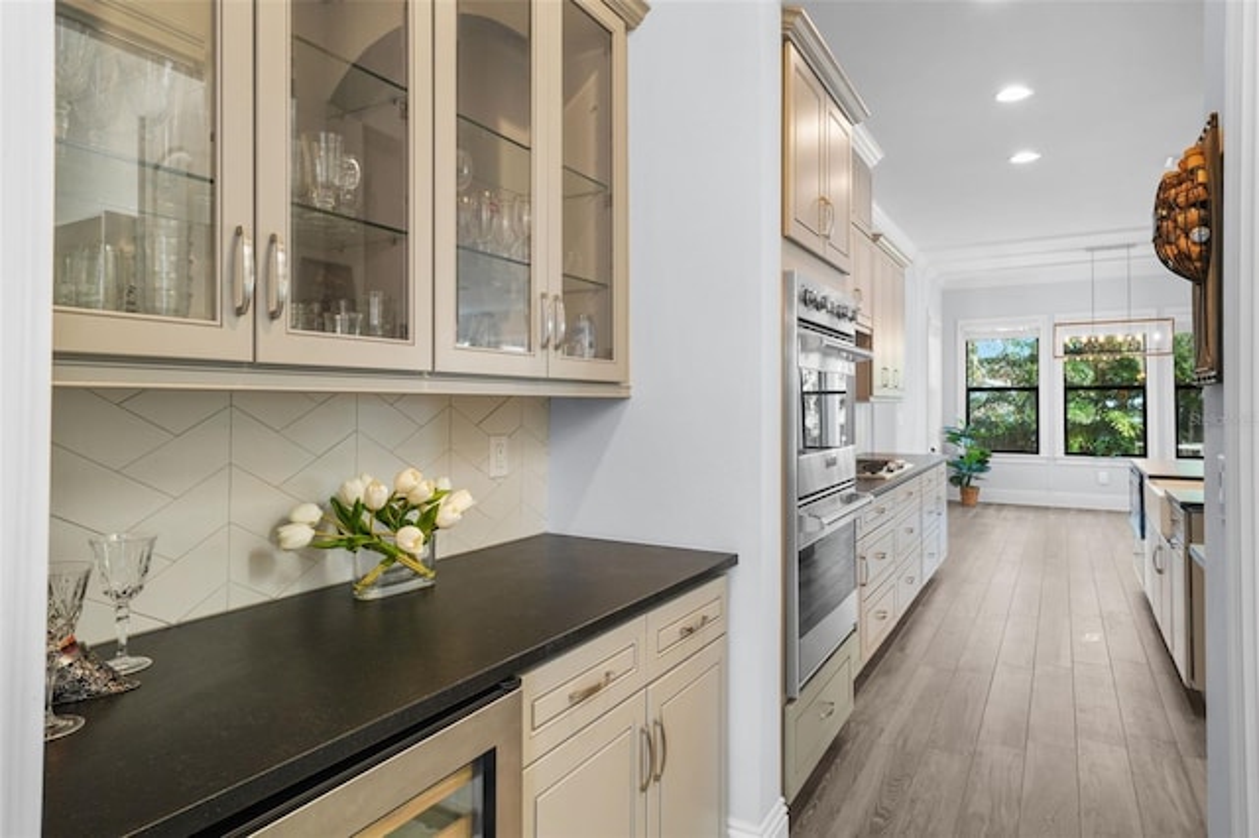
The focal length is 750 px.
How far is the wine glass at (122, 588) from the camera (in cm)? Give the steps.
Endpoints: (123, 533), (120, 675)
Actual size ≈ 22.8 cm
Apparent size = sqrt((123 - 120)^2 + (675 - 533)^2) = 142 px
Depth = focal length * actual size / apparent size = 750 * 22.8 / 142 = 120.4 cm
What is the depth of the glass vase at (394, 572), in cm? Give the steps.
Endpoints: (352, 577), (435, 563)
Actual size ≈ 18.6 cm
Apparent size = sqrt((435 - 352)^2 + (577 - 563)^2) = 84 px
Depth = focal length * actual size / apparent size = 750 * 18.6 / 84 = 166.1 cm
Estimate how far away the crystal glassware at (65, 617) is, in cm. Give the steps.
Endpoints: (68, 563), (63, 738)
Actual size ≈ 25.2 cm
Apparent size = sqrt((68 - 63)^2 + (738 - 563)^2) = 175 px
Depth = focal length * actual size / apparent size = 750 * 25.2 / 175 = 108.0 cm
